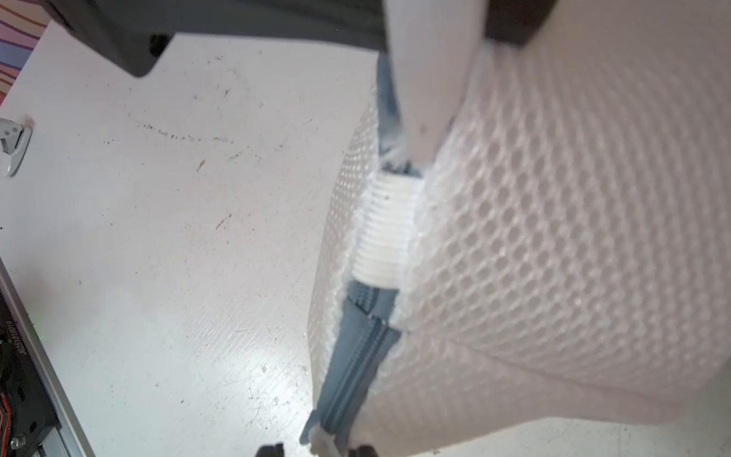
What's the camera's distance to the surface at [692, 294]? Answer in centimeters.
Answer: 7.7
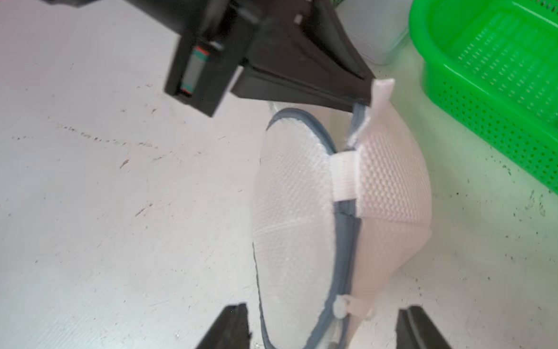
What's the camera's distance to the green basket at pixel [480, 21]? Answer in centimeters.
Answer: 36.7
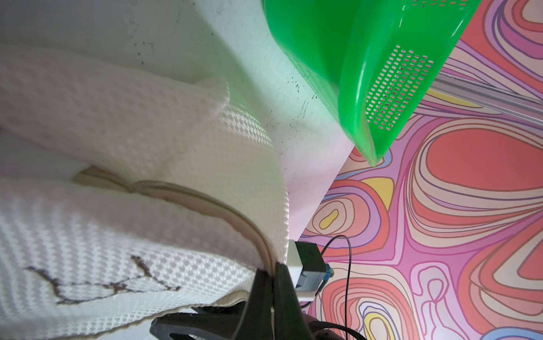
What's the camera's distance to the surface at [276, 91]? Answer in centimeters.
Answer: 18.9
